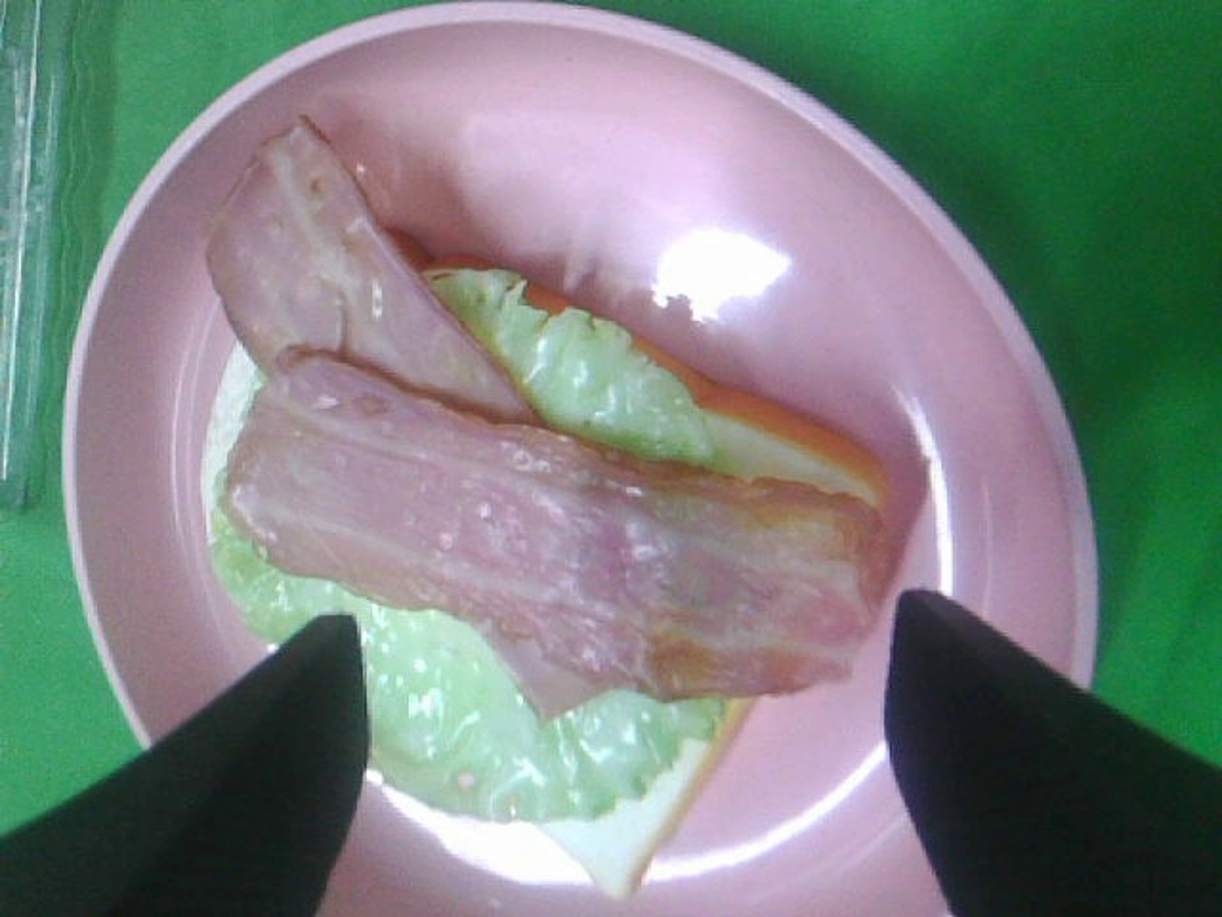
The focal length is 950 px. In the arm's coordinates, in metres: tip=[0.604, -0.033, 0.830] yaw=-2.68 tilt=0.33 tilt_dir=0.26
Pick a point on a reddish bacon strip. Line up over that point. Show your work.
Reddish bacon strip: at (663, 581)
Going straight down, the gripper lands at: (702, 518)
Gap right in the picture ≈ -0.007 m
Gap up in the picture ≈ -0.014 m
Picture right, in the arm's axes = (cos(yaw), sin(yaw)) = (cos(-2.68), sin(-2.68)) = (-0.895, -0.445)
Picture up, in the arm's axes = (-sin(yaw), cos(yaw)) = (0.445, -0.895)
Move = gap right × picture right + gap up × picture up = -0.007 × (-0.895, -0.445) + (-0.014) × (0.445, -0.895) = (0.000, 0.016) m
Target = tip + move = (0.604, -0.033) + (0.000, 0.016) = (0.604, -0.017) m
Length of the move = √(0.000² + 0.016²) = 0.016 m
Lined up to begin with (within 0.02 m)? 0.016 < 0.02, so yes
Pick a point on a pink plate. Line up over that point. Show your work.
Pink plate: at (604, 153)
Going straight down, the gripper lands at: (702, 518)
Gap right in the picture ≈ -0.029 m
Gap up in the picture ≈ 0.061 m
Picture right, in the arm's axes = (cos(yaw), sin(yaw)) = (cos(-2.68), sin(-2.68)) = (-0.895, -0.445)
Picture up, in the arm's axes = (-sin(yaw), cos(yaw)) = (0.445, -0.895)
Move = gap right × picture right + gap up × picture up = -0.029 × (-0.895, -0.445) + 0.061 × (0.445, -0.895) = (0.053, -0.042) m
Target = tip + move = (0.604, -0.033) + (0.053, -0.042) = (0.657, -0.075) m
Length of the move = √(0.053² + (-0.042)²) = 0.068 m
Lined up to begin with (within 0.02 m)? 0.068 ≥ 0.02, so no
